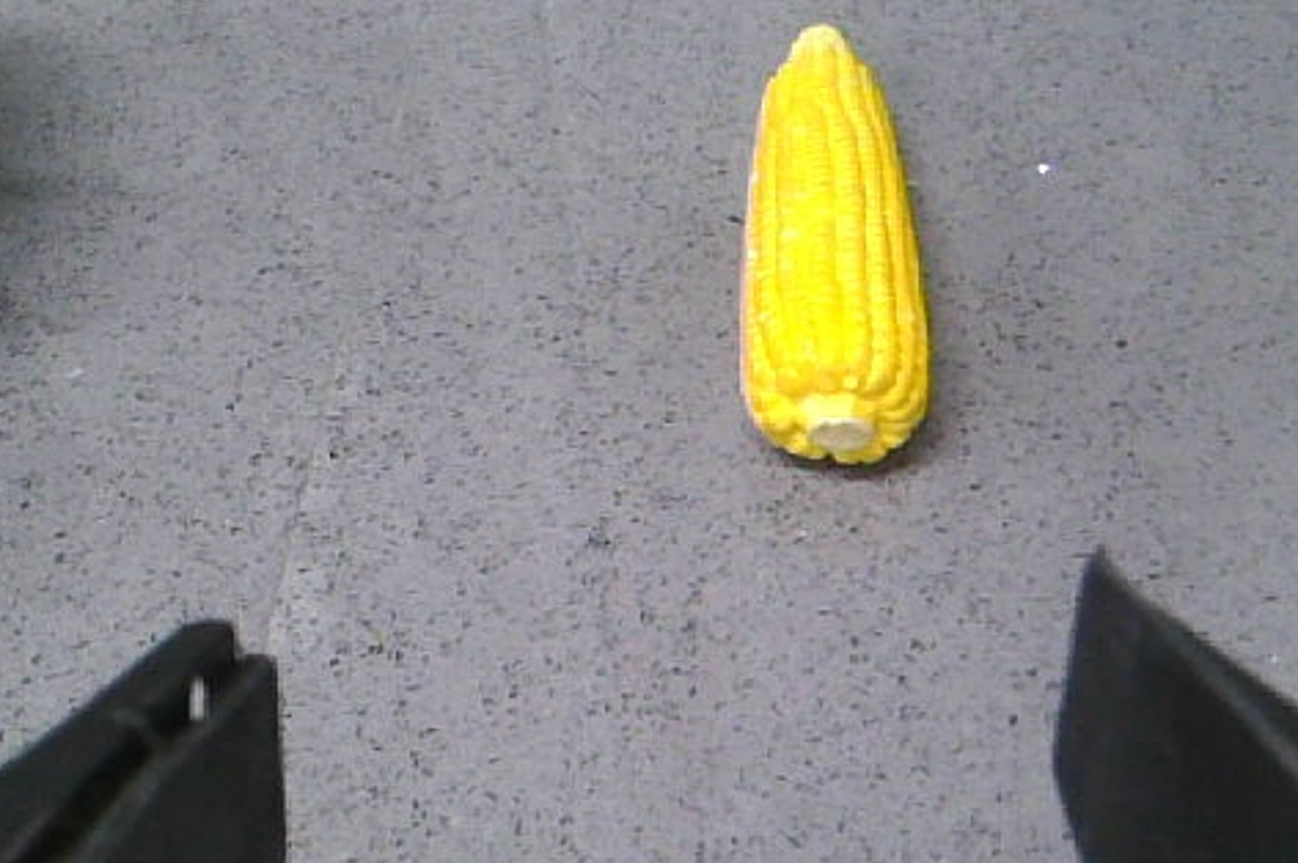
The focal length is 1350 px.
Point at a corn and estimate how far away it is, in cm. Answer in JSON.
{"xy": [837, 342], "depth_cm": 35.5}
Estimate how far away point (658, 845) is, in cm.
30.8
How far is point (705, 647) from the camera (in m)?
0.341
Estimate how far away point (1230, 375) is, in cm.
39.6
